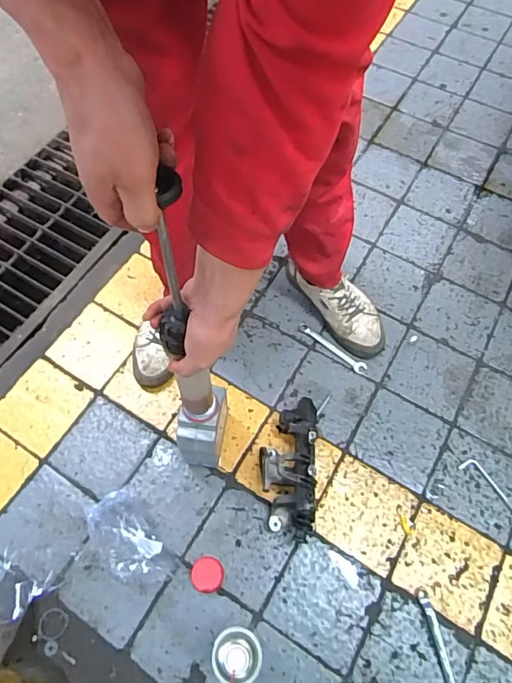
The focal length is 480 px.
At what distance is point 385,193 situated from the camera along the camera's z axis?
1198mm

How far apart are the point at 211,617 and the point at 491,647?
0.443 meters

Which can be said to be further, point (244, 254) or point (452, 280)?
point (452, 280)

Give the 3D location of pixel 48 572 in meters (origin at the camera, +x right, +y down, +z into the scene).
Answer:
(-0.340, 0.376, 0.803)

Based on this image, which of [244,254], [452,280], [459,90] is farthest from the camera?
[459,90]

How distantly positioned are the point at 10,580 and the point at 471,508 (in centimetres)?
79.5

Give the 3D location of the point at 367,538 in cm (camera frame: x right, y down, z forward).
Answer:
(19.2, 33.8, 84.8)

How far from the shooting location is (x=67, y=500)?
2.831ft

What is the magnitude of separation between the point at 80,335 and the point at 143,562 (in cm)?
46.0

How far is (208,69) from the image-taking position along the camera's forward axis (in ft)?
1.007

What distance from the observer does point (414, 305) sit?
3.460 feet

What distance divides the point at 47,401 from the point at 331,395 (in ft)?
1.830

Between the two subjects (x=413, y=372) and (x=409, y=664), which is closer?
(x=409, y=664)

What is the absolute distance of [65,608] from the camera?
791 mm

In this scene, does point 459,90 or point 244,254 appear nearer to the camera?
point 244,254

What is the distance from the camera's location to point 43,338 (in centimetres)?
101.3

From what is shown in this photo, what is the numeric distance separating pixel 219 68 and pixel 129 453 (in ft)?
2.446

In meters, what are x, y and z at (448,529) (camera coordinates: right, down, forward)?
(0.336, 0.327, 0.860)

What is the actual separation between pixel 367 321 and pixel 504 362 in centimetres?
30.5

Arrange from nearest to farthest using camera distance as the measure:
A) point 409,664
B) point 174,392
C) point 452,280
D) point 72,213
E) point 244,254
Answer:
point 244,254 < point 409,664 < point 174,392 < point 452,280 < point 72,213

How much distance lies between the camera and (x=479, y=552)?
84.3 cm

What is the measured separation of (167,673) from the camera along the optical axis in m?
0.760

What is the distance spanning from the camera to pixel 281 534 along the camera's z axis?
0.843 metres
